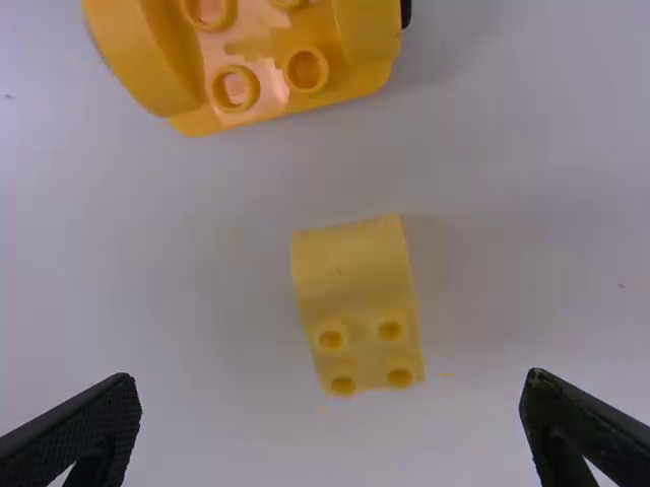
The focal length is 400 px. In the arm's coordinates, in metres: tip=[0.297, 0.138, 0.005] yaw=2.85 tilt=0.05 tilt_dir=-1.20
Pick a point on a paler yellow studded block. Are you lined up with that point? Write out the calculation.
Paler yellow studded block: at (350, 269)
Where the gripper would land: (330, 347)
Offset right in the picture ≈ 0.005 m
Offset up in the picture ≈ 0.021 m
Picture right, in the arm's axes = (cos(yaw), sin(yaw)) = (cos(2.85), sin(2.85)) = (-0.958, 0.287)
Picture up, in the arm's axes = (-sin(yaw), cos(yaw)) = (-0.287, -0.958)
Move = offset right · picture right + offset up · picture up = 0.005 · (-0.958, 0.287) + 0.021 · (-0.287, -0.958) = (-0.011, -0.019) m
Goal = tip + move = (0.297, 0.138) + (-0.011, -0.019) = (0.286, 0.119) m
Distance to move = √((-0.011)² + (-0.019)²) = 0.022 m
Lined up (within 0.02 m)? 0.022 ≥ 0.02, so no
